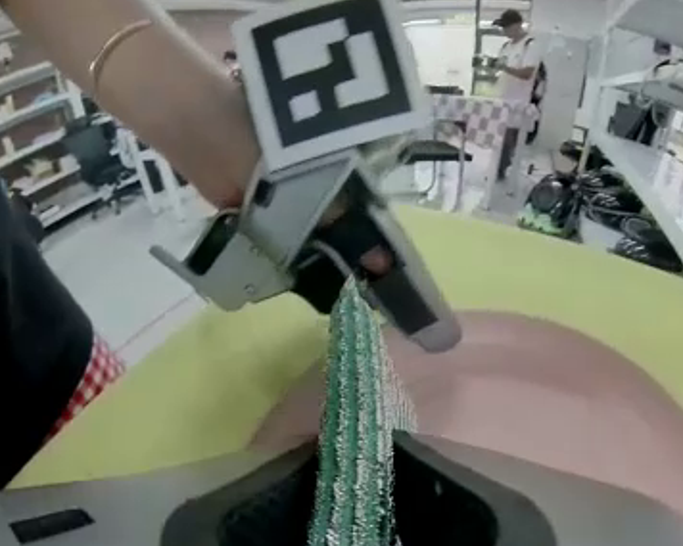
i need the depth for the green sparkly scrubber
Measure in millimeters.
Answer: 69 mm
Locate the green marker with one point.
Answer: not in the image
please estimate depth for the spot at pixel column 296, row 179
Measure in millimeters.
Answer: 107 mm
